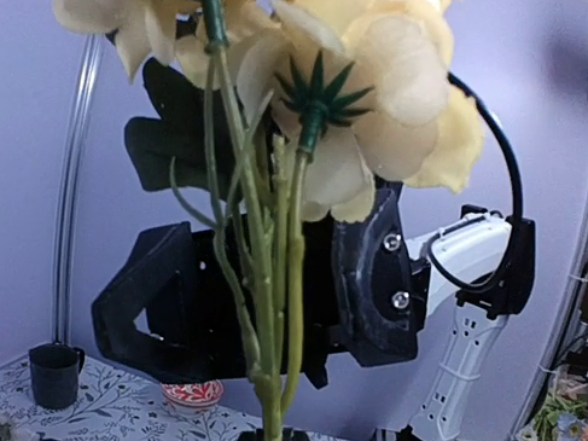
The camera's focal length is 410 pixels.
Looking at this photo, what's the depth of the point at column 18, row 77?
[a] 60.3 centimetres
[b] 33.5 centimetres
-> a
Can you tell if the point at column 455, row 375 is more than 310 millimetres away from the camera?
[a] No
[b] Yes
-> b
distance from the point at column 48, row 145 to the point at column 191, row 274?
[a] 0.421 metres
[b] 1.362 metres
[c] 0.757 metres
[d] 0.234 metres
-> c
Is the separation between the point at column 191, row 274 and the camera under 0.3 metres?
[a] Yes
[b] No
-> a
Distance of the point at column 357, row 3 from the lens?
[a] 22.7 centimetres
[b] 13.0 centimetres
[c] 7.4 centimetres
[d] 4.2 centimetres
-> c
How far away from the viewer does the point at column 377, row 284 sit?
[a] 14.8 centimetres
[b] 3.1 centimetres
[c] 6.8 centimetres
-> a
